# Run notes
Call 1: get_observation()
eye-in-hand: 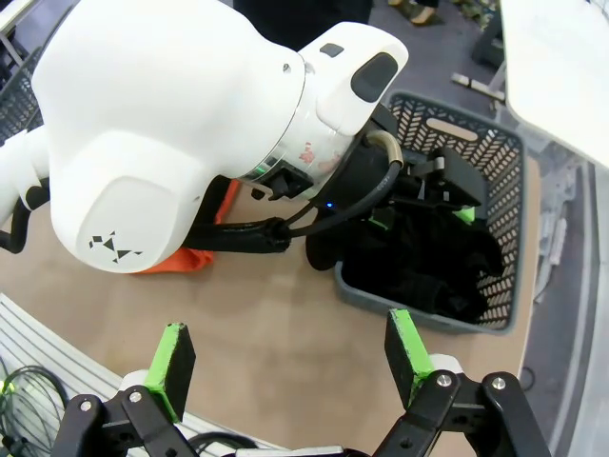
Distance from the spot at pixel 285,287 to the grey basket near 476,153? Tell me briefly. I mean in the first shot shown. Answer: Estimated: 37.1 centimetres.
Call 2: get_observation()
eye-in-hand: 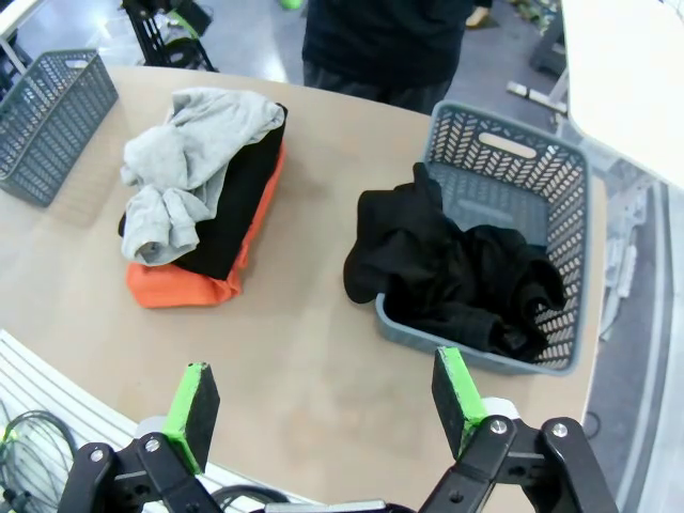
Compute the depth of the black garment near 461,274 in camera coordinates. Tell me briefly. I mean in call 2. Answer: Close to 42.3 centimetres.
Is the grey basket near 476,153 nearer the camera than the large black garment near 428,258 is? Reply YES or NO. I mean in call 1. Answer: NO
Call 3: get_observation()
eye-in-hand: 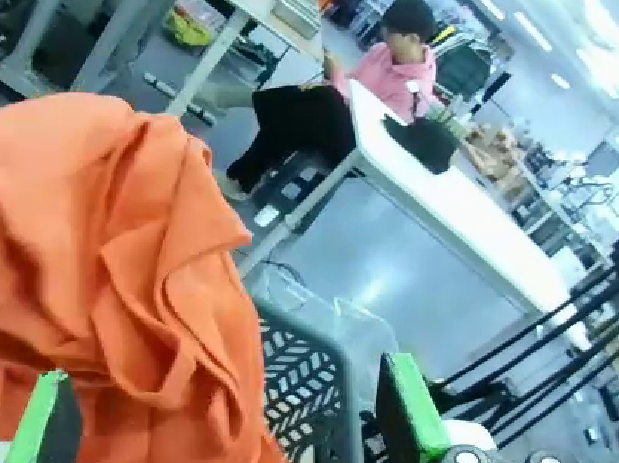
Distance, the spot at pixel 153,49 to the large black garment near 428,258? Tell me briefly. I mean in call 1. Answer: Close to 40.2 centimetres.
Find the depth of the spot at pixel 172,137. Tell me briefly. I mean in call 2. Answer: The spot at pixel 172,137 sits about 43.6 centimetres away.
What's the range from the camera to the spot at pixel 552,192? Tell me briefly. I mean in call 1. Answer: Roughly 143.9 centimetres from the viewpoint.
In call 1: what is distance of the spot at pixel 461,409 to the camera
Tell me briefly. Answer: Roughly 8.5 centimetres.
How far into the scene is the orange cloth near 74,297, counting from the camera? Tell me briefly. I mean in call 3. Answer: 23.0 centimetres or so.
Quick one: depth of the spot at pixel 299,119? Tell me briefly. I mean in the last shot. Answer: About 229.9 centimetres.
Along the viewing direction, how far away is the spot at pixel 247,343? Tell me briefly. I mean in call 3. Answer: The camera is 30.8 centimetres from the spot at pixel 247,343.
